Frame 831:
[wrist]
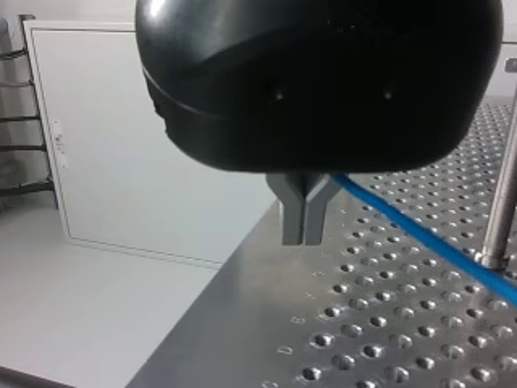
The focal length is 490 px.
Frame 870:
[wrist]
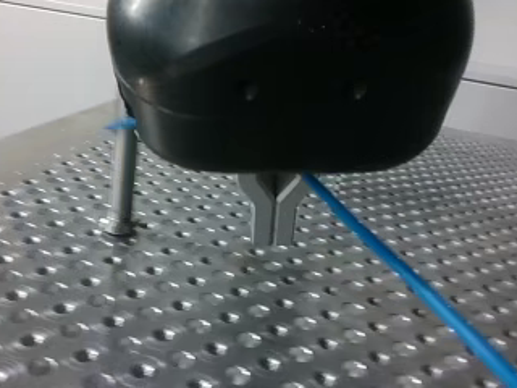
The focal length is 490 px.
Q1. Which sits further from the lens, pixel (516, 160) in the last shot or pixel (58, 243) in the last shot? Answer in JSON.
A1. {"estimate": "pixel (516, 160) in the last shot"}

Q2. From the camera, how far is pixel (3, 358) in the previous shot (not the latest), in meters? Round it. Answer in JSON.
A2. {"estimate_m": 1.2}

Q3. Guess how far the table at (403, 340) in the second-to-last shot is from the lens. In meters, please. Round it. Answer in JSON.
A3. {"estimate_m": 0.2}

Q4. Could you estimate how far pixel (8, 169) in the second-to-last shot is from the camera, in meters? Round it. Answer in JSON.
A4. {"estimate_m": 1.9}

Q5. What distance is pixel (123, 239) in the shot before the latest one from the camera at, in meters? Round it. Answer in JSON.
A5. {"estimate_m": 1.6}

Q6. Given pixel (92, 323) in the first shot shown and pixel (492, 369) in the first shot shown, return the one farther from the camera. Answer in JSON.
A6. {"estimate": "pixel (92, 323) in the first shot shown"}

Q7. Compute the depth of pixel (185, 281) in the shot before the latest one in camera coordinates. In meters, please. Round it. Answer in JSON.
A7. {"estimate_m": 1.4}

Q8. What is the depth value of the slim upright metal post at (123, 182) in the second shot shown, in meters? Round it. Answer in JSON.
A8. {"estimate_m": 0.2}

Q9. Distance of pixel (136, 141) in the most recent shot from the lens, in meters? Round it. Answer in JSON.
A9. {"estimate_m": 0.2}

